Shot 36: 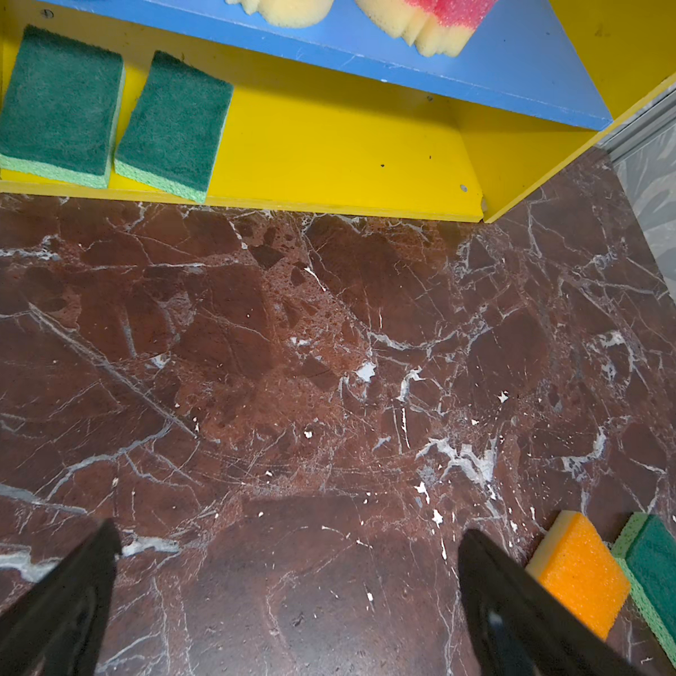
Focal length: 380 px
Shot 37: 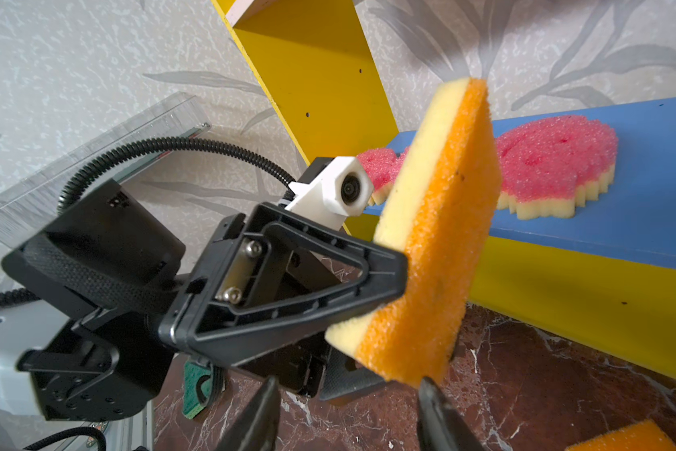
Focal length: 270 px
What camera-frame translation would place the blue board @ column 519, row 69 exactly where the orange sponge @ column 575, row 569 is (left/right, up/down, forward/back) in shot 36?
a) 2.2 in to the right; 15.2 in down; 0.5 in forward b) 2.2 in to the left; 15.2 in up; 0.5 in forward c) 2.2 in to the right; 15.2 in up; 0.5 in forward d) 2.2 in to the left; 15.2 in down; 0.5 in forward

a)

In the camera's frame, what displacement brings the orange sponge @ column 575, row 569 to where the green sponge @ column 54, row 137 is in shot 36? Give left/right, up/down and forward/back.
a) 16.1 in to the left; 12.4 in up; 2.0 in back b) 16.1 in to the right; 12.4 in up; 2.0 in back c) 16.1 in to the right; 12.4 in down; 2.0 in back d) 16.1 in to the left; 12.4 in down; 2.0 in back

a)

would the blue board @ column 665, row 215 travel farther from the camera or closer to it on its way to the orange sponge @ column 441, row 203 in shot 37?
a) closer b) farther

a)

